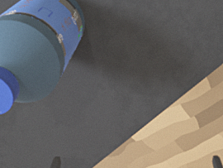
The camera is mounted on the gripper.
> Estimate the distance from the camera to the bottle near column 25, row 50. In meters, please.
0.239m
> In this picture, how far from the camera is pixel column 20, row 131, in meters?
0.434m
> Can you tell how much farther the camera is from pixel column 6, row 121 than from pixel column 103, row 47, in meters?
0.059m
